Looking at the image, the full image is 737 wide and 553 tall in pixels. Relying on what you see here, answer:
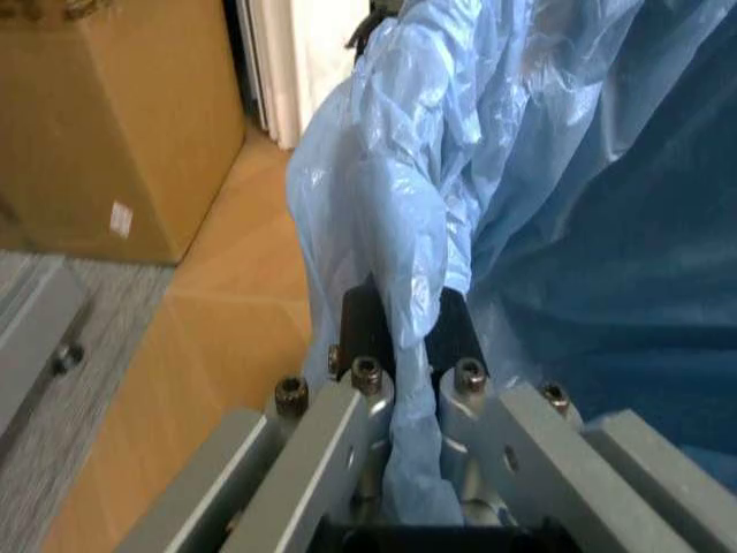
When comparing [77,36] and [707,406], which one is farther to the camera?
[77,36]

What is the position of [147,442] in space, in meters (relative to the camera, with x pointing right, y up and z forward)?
(-0.275, -0.155, 0.468)

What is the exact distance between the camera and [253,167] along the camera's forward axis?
2.627ft

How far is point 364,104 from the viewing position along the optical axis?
0.379 feet

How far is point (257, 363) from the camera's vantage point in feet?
1.744

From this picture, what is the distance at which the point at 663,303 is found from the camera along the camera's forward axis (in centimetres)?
20.7

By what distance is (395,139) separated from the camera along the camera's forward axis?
10.9cm

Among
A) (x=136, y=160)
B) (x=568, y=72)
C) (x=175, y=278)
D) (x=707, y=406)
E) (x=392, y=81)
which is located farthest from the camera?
(x=175, y=278)

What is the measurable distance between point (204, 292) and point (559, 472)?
2.046 feet

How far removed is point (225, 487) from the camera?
0.070 meters

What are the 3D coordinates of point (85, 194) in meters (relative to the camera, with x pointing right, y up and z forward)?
(-0.433, 0.098, 0.572)

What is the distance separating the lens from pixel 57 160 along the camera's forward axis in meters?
0.541

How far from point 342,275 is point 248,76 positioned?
0.797 m

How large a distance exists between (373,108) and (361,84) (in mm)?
14

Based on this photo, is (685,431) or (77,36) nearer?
(685,431)

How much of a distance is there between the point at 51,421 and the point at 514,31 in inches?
23.88

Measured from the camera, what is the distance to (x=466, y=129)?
135 mm

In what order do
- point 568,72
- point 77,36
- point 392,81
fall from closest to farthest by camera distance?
point 392,81
point 568,72
point 77,36

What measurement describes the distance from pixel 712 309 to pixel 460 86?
6.77 inches

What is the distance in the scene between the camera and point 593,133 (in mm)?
180

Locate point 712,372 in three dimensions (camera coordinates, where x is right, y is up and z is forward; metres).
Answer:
(0.187, -0.038, 0.201)

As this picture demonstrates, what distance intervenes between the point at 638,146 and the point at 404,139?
0.144 meters
